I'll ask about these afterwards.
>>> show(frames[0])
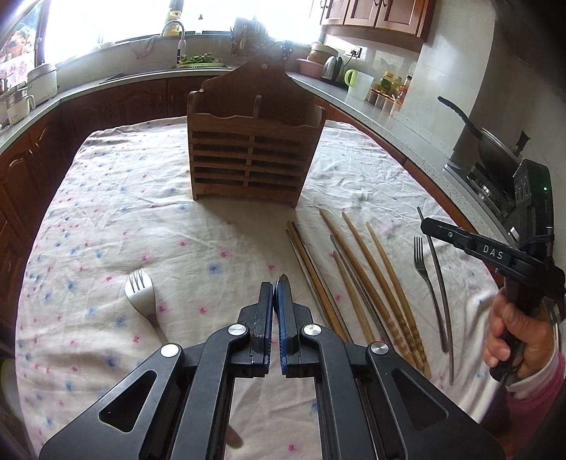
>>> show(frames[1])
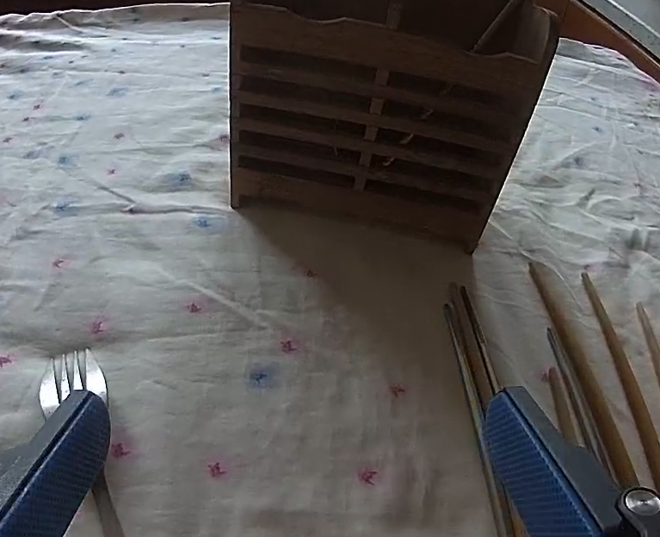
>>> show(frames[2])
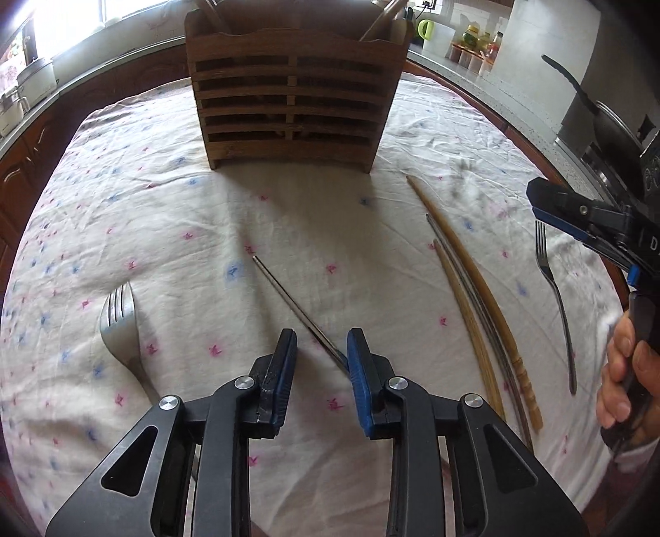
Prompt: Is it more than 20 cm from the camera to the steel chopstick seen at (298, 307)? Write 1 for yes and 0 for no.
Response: 0

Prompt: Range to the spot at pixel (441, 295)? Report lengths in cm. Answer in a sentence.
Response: In this image, the depth of the spot at pixel (441, 295) is roughly 15.0 cm.

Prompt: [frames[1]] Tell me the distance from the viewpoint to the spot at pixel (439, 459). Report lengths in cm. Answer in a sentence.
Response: The distance between the lens and the spot at pixel (439, 459) is 20.2 cm.

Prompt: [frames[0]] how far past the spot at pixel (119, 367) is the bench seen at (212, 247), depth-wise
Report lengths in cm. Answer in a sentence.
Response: Compared with the spot at pixel (119, 367), the bench seen at (212, 247) is farther from the lens by 10.3 cm.

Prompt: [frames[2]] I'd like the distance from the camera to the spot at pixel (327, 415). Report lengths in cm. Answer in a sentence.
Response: Looking through the camera, the spot at pixel (327, 415) is about 10.8 cm away.

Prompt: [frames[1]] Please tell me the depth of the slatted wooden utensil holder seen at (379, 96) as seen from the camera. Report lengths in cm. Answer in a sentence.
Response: Relative to the camera, the slatted wooden utensil holder seen at (379, 96) sits at a depth of 23.3 cm.

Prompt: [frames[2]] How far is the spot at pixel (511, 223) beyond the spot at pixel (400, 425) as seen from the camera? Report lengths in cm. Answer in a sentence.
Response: Along the viewing axis, the spot at pixel (511, 223) lies beyond the spot at pixel (400, 425) by 14.3 cm.

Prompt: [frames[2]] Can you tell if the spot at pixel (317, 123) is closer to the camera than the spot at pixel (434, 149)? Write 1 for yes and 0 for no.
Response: 1

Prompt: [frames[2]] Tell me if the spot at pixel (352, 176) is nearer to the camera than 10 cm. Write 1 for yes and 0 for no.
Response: 0

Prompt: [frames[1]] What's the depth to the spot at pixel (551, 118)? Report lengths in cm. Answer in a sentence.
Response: The spot at pixel (551, 118) lies at roughly 43.0 cm from the camera.

